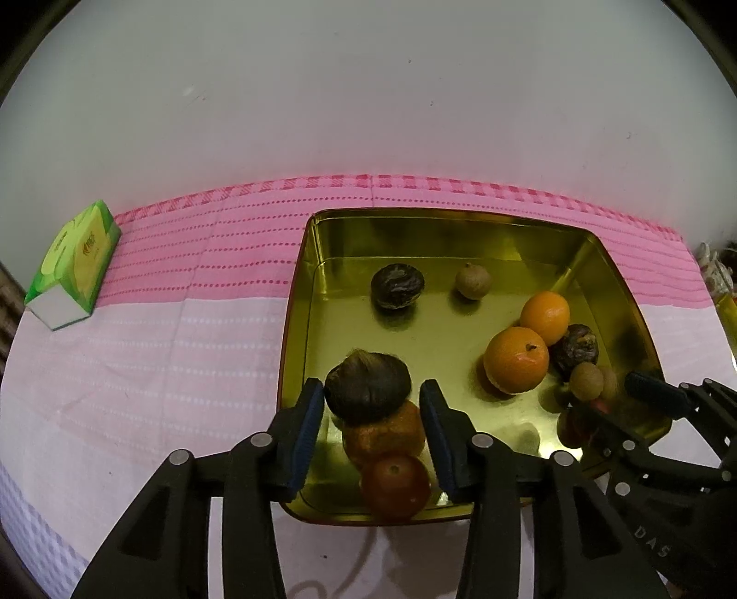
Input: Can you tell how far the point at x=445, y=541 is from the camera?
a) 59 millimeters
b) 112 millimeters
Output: b) 112 millimeters
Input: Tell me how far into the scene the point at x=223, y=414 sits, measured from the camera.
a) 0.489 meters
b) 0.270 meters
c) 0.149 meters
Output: c) 0.149 meters
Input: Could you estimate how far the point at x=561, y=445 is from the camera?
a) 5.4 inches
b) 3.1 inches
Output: a) 5.4 inches
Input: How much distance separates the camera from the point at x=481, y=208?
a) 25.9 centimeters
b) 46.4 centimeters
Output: a) 25.9 centimeters
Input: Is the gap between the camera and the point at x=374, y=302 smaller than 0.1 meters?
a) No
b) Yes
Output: a) No
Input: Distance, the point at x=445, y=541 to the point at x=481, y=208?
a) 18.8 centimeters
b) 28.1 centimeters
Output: b) 28.1 centimeters
